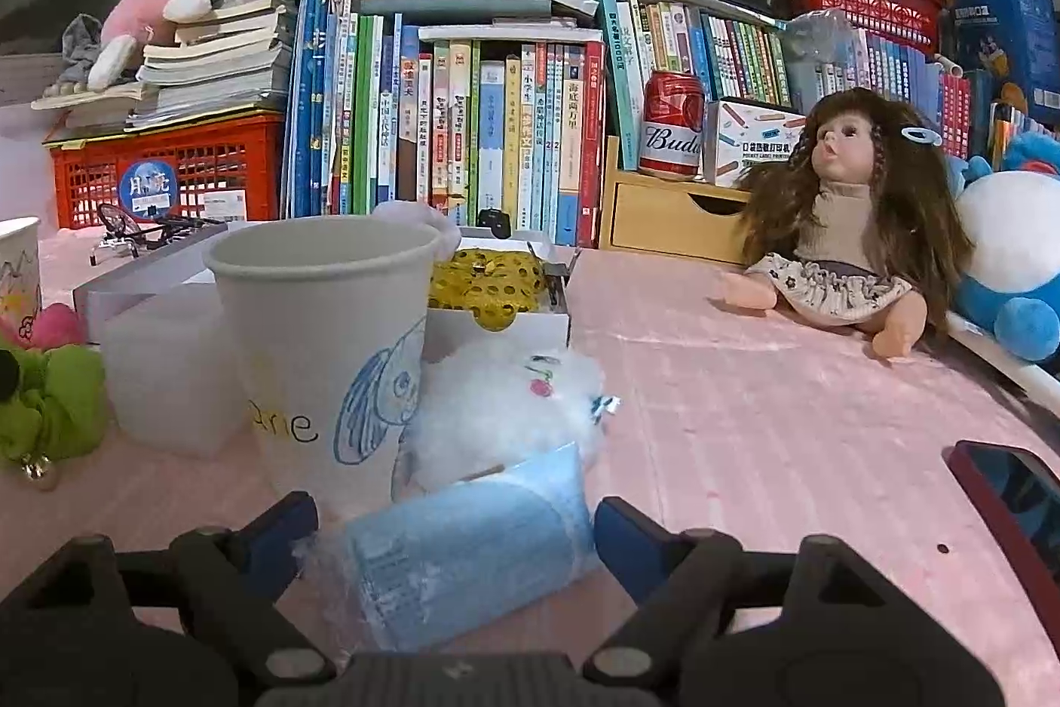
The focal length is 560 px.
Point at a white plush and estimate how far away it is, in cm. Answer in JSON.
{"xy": [490, 407], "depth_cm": 17.9}
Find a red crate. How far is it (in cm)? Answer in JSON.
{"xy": [218, 155], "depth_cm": 58.8}
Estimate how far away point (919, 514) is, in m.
0.179
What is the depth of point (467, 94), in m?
0.581
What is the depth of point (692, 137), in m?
0.517
